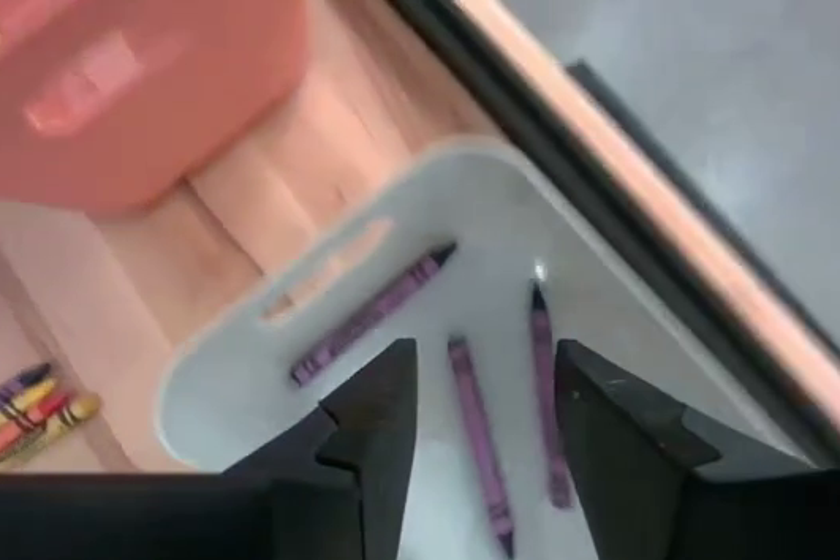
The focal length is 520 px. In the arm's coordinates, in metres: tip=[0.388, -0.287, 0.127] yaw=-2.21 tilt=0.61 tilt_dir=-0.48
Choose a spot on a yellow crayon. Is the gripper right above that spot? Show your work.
Yellow crayon: at (79, 410)
Going straight down, the gripper lands at: (500, 389)
Error right in the picture ≈ -0.190 m
Error up in the picture ≈ -0.011 m
Picture right, in the arm's axes = (cos(yaw), sin(yaw)) = (cos(-2.21), sin(-2.21)) = (-0.597, -0.803)
Picture up, in the arm's axes = (-sin(yaw), cos(yaw)) = (0.803, -0.597)
Move = error right × picture right + error up × picture up = -0.190 × (-0.597, -0.803) + (-0.011) × (0.803, -0.597) = (0.105, 0.159) m
Goal = tip + move = (0.388, -0.287) + (0.105, 0.159) = (0.493, -0.128) m
Length of the move = √(0.105² + 0.159²) = 0.191 m
Lined up (within 0.02 m)? 0.191 ≥ 0.02, so no
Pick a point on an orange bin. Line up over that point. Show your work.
Orange bin: at (105, 89)
Going straight down, the gripper lands at: (500, 389)
Error right in the picture ≈ -0.128 m
Error up in the picture ≈ 0.093 m
Picture right, in the arm's axes = (cos(yaw), sin(yaw)) = (cos(-2.21), sin(-2.21)) = (-0.597, -0.803)
Picture up, in the arm's axes = (-sin(yaw), cos(yaw)) = (0.803, -0.597)
Move = error right × picture right + error up × picture up = -0.128 × (-0.597, -0.803) + 0.093 × (0.803, -0.597) = (0.151, 0.047) m
Goal = tip + move = (0.388, -0.287) + (0.151, 0.047) = (0.539, -0.240) m
Length of the move = √(0.151² + 0.047²) = 0.158 m
Lined up before the move (within 0.02 m)? 0.158 ≥ 0.02, so no
